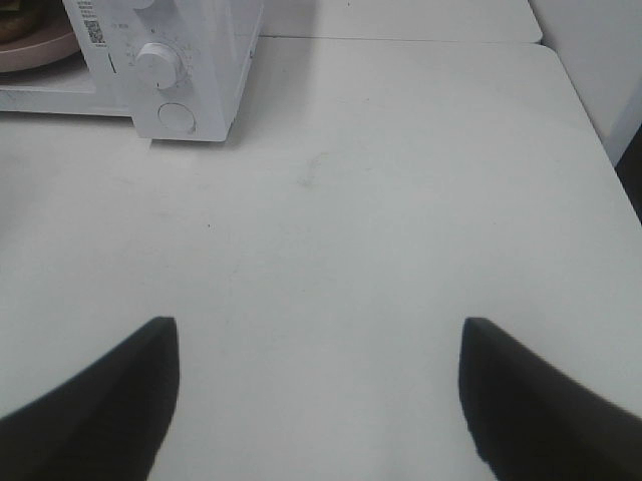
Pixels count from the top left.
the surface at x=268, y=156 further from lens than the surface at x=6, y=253 yes
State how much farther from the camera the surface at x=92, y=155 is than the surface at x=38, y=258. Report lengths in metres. ~0.092 meters
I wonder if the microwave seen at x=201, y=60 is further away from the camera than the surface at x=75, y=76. no
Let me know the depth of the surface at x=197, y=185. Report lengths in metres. ~0.502 meters
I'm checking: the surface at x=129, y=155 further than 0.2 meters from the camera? yes
